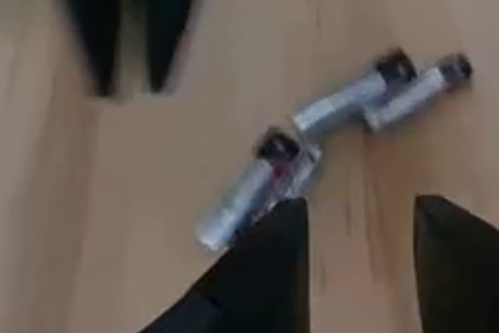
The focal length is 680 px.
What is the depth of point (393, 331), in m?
0.207
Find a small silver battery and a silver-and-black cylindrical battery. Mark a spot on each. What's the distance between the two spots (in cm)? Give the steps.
Small silver battery: at (277, 147), depth ≈ 24.9 cm
Silver-and-black cylindrical battery: at (334, 107), depth ≈ 24.7 cm
Offset across the image ≈ 2.5 cm
Depth offset = 24.9 - 24.7 = 0.2 cm
Distance = sqrt(offset across the image^2 + depth offset^2) = sqrt(2.5^2 + 0.2^2) = 2.5 cm
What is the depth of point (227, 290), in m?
0.073
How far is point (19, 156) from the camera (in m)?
0.287
